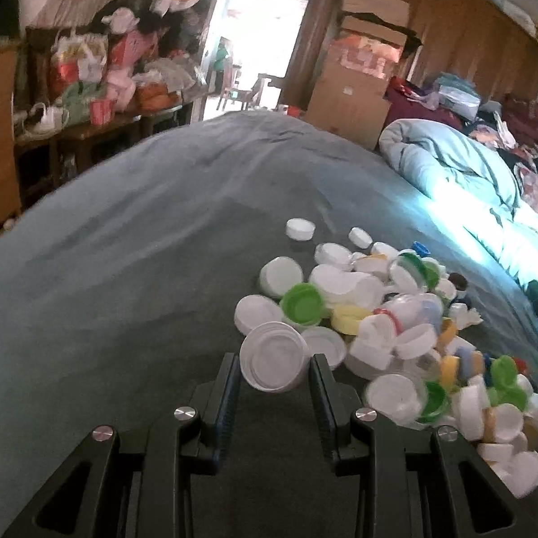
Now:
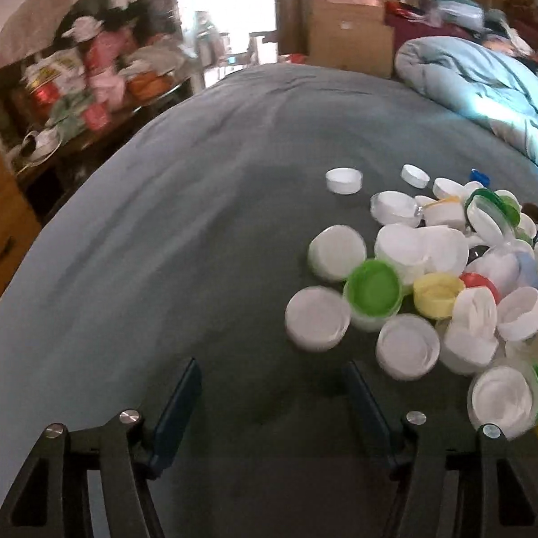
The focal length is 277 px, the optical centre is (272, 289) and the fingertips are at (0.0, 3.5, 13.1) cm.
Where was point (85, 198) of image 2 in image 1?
[86, 190]
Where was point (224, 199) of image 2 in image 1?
[204, 219]
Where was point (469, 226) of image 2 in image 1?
[390, 278]
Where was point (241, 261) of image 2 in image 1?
[209, 269]
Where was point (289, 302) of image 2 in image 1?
[239, 302]
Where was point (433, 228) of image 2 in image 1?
[358, 273]
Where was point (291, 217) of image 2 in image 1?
[253, 245]
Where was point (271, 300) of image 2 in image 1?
[226, 299]
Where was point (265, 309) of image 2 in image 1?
[221, 304]
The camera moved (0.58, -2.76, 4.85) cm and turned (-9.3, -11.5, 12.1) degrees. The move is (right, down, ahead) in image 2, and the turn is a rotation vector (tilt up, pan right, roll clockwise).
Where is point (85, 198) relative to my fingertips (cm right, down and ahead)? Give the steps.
Same point in image 1: (86, 190)
Lens distortion: too large to triangulate
Depth by eye: about 23.6 cm
Right of the camera: about -20.0 cm
Down from the camera: about -9.7 cm
From the fingertips = (right, down, depth) - fingertips = (-20.0, -9.7, 23.6) - (0.0, 3.5, 13.1) = (-20.0, -13.2, 10.5) cm
Between the fingers? no
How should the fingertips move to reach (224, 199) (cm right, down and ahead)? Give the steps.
Same point in image 1: (204, 219)
Lens distortion: too large to triangulate
Depth by eye: about 21.4 cm
Right of the camera: about -3.8 cm
Down from the camera: about -7.3 cm
From the fingertips = (right, down, depth) - fingertips = (-3.8, -7.3, 21.4) - (0.0, 3.5, 13.1) = (-3.8, -10.8, 8.3) cm
Between the fingers? no
